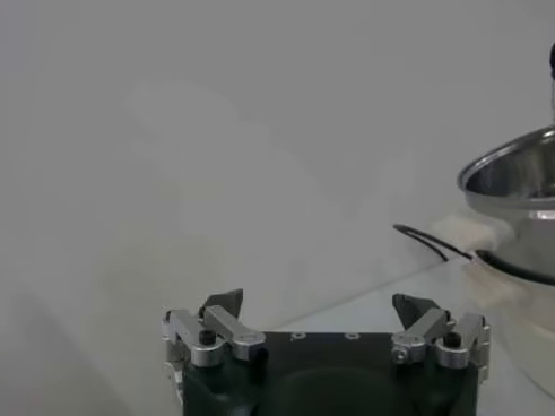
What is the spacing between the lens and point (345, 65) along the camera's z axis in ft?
1.999

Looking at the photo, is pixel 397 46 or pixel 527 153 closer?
pixel 527 153

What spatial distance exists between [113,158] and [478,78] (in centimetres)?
63.5

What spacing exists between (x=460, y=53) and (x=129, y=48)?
545 millimetres

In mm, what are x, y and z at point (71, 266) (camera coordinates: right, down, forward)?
(-343, 97, 638)

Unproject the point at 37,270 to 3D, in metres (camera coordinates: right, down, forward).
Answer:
(-0.397, 0.104, 0.636)

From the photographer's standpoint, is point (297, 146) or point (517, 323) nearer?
point (517, 323)

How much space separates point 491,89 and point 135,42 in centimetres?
60.3

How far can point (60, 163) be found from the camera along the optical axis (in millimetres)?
605

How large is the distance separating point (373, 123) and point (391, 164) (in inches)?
3.11

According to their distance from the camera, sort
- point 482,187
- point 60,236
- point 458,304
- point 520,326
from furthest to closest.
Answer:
point 60,236, point 458,304, point 482,187, point 520,326

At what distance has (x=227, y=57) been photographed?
59.3 cm

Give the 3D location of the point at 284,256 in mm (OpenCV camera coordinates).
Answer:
(13, 86, 665)

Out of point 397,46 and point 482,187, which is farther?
point 397,46

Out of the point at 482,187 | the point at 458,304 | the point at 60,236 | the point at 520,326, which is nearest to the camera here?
the point at 520,326

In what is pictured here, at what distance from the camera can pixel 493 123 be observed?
0.653 m

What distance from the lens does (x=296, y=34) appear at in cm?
59.5

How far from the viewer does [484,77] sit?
0.634 metres

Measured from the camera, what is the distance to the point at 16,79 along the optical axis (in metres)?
0.579

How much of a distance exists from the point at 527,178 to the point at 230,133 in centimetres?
43.0

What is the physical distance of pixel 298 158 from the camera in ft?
2.075

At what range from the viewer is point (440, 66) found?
623 millimetres

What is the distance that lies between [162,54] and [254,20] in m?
0.154
